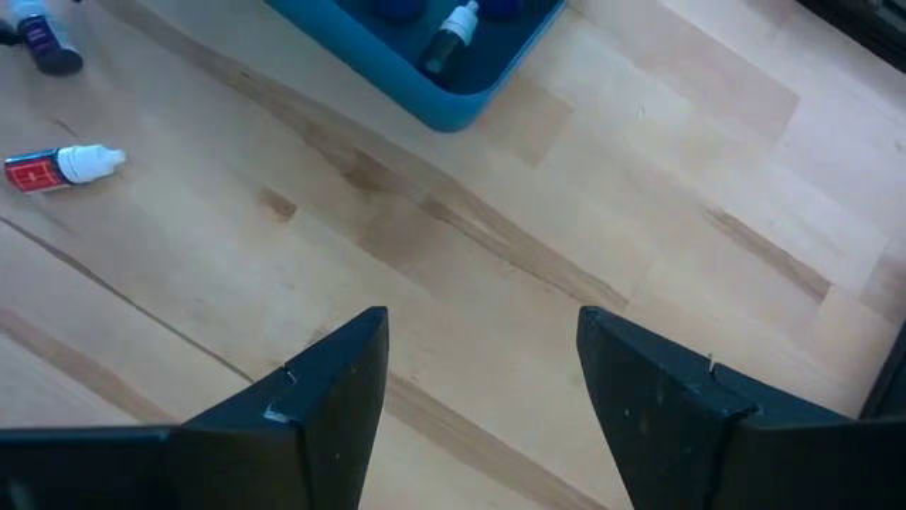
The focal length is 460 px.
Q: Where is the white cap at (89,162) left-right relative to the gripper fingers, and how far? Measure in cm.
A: left: 18.7
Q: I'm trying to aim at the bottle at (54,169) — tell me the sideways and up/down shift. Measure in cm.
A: left: 20.0; up: 1.7
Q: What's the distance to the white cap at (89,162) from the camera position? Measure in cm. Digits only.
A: 22.2
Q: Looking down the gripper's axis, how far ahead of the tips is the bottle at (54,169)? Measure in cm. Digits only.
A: 12.2
